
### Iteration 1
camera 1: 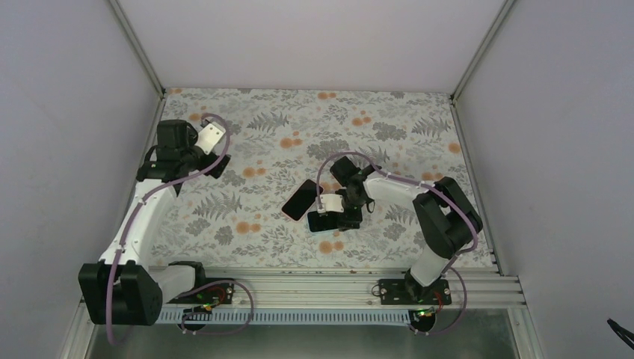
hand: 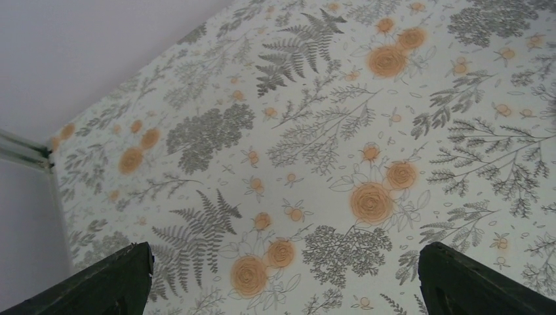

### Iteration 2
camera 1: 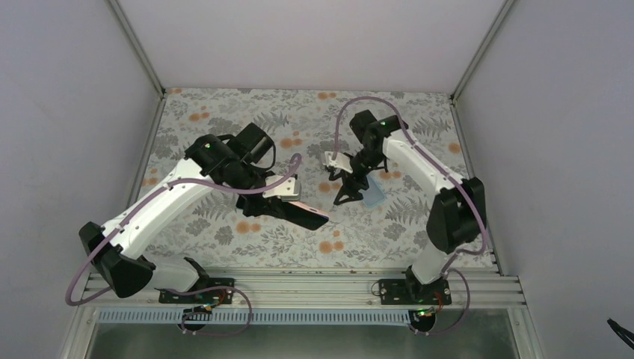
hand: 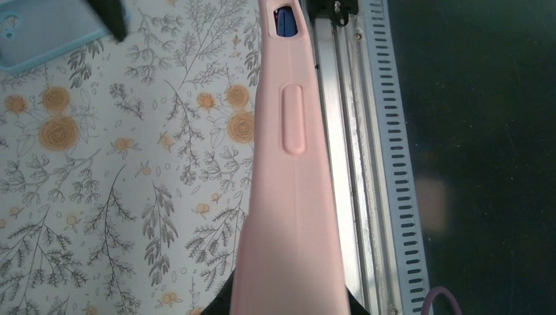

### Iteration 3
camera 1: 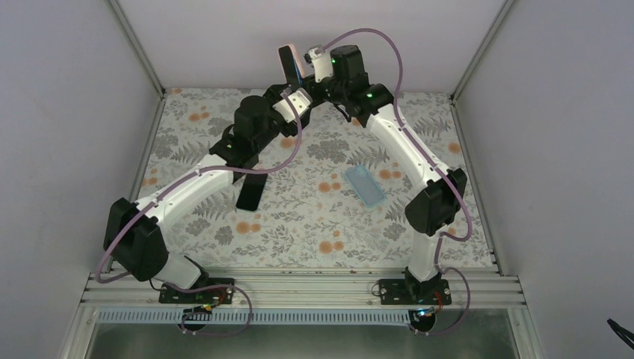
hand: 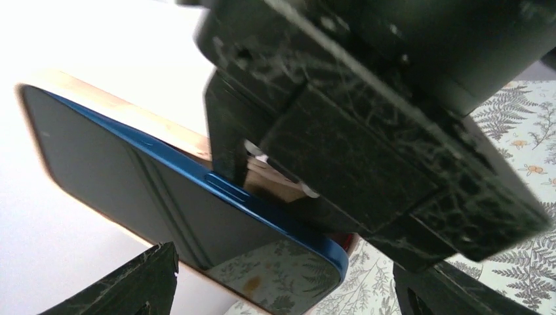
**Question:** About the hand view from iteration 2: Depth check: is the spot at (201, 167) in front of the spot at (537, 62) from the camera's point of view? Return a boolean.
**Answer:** True

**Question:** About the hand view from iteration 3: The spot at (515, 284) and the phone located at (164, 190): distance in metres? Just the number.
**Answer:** 0.413

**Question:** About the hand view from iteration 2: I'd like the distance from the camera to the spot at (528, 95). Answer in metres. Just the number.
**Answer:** 0.419

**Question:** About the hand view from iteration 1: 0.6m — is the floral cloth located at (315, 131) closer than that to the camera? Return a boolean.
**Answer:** True

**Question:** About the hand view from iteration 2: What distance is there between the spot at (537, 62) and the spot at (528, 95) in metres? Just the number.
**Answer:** 0.061

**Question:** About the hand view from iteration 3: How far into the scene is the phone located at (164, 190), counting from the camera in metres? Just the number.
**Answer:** 0.110

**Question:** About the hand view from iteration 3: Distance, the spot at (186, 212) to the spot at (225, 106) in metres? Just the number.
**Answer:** 0.057

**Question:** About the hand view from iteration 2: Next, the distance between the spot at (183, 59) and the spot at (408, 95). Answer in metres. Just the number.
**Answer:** 0.299

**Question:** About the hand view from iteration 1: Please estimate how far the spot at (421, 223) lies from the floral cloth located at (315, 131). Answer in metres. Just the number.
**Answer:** 0.145

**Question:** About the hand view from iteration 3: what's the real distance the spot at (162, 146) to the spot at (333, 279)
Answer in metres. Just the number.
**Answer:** 0.079

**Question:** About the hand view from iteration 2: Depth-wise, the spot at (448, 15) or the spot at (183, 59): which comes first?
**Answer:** spot at (183, 59)

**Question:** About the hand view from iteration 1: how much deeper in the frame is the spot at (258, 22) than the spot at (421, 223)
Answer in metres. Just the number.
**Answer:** 0.160

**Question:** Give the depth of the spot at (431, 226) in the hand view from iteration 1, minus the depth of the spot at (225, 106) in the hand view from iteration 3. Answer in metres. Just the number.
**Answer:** 0.188

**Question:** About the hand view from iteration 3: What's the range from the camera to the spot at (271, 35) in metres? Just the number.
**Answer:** 0.037

